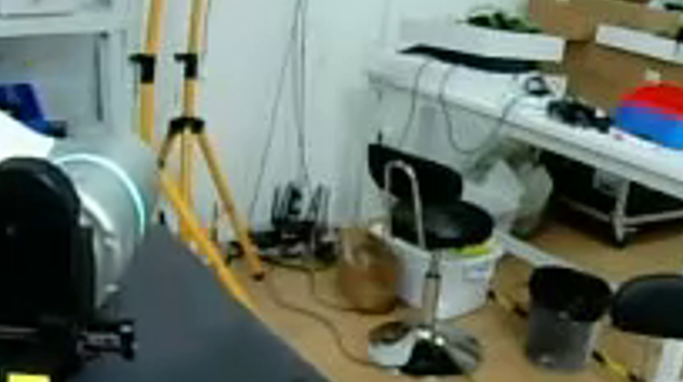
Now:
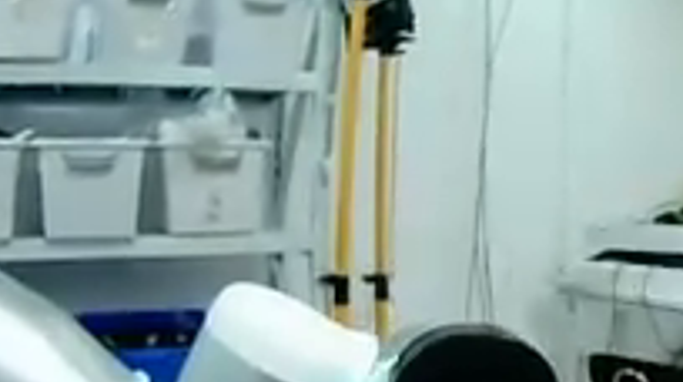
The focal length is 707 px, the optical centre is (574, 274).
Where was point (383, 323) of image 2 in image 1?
[190, 100]
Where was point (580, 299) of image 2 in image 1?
[387, 89]
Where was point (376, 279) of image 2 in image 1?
[187, 58]
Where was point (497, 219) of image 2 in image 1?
[318, 5]
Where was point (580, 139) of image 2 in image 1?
out of view
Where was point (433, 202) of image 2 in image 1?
out of view
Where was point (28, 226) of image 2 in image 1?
out of view
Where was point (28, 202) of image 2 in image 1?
out of view
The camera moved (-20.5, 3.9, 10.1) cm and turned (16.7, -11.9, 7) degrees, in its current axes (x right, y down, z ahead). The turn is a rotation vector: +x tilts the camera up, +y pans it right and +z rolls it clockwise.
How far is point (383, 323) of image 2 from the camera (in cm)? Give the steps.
Same point in image 1: (190, 100)
Lens distortion: too large to triangulate
Depth ≈ 202.2 cm
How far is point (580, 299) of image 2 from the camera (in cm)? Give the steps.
Same point in image 1: (387, 89)
Lens distortion: too large to triangulate
Depth ≈ 253.4 cm
